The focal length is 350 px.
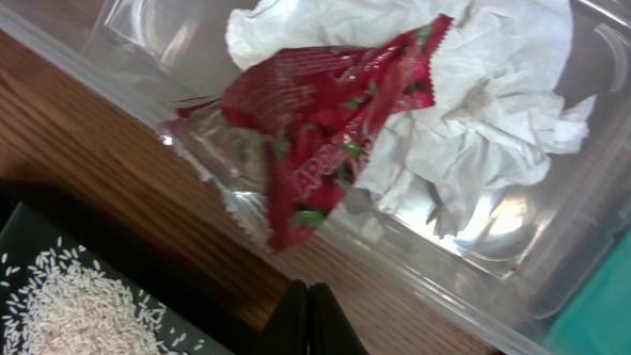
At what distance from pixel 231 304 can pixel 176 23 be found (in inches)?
7.17

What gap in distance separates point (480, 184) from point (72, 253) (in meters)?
0.254

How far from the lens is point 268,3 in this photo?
0.184 m

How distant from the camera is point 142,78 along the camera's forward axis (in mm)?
219

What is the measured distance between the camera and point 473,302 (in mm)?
211

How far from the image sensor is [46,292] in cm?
22.6

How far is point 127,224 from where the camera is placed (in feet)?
0.748

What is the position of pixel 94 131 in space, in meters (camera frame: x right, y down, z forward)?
(-0.149, -0.031, 0.229)

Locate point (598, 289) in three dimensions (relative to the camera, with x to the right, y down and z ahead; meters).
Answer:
(0.151, 0.060, 0.186)

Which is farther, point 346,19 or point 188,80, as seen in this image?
point 188,80

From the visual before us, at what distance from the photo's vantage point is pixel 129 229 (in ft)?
0.749

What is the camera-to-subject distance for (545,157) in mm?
165

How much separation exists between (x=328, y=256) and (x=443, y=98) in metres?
0.114

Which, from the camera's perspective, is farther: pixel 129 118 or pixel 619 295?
pixel 129 118

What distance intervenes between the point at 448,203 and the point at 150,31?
0.205 metres

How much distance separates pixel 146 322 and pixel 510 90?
252 millimetres

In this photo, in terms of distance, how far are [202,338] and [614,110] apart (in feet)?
0.921

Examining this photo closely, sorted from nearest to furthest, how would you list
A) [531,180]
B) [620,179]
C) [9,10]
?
[531,180] → [620,179] → [9,10]

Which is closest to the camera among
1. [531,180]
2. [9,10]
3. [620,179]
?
[531,180]

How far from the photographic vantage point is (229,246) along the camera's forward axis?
223mm

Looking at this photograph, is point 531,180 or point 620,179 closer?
point 531,180

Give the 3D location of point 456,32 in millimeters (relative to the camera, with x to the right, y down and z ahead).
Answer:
(72, -74, 177)

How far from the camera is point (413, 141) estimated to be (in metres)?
0.175
